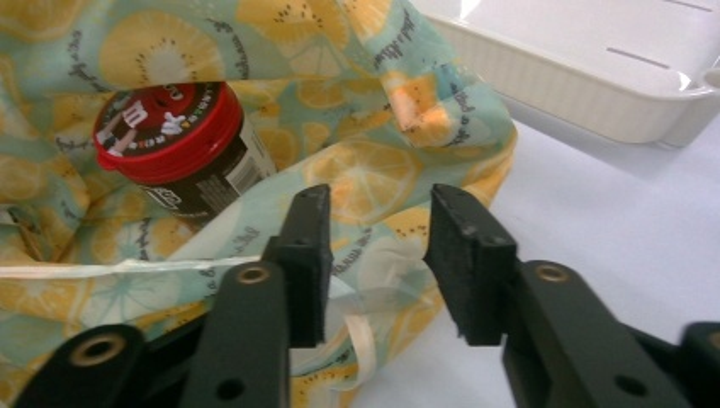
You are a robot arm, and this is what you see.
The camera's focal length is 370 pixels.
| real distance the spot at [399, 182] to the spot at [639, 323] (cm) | 11.5 |
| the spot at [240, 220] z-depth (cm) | 13.1 |
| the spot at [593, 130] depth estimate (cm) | 20.2 |
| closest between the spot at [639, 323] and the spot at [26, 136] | spot at [639, 323] |
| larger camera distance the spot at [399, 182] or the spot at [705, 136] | spot at [705, 136] |
